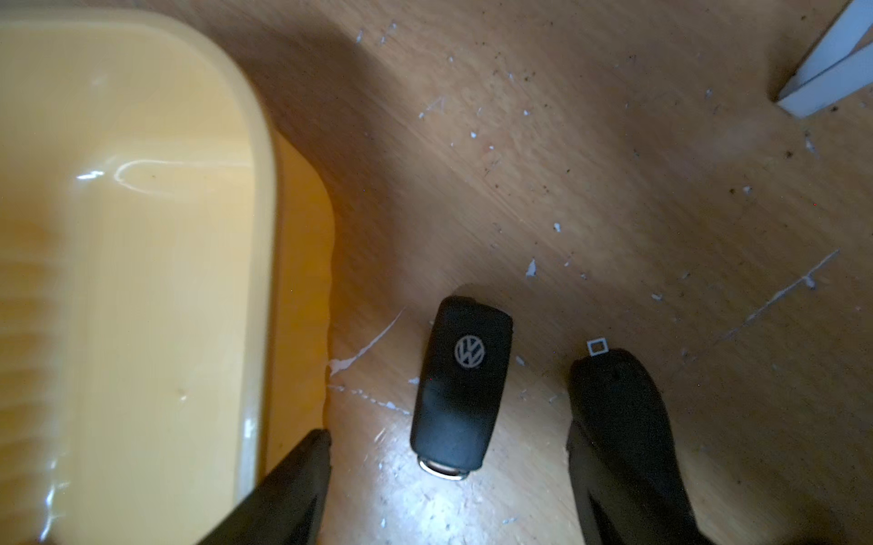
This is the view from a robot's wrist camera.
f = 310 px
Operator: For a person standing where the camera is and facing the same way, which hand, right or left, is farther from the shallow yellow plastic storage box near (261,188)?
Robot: right
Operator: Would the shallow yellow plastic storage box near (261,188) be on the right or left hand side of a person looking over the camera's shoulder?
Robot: left
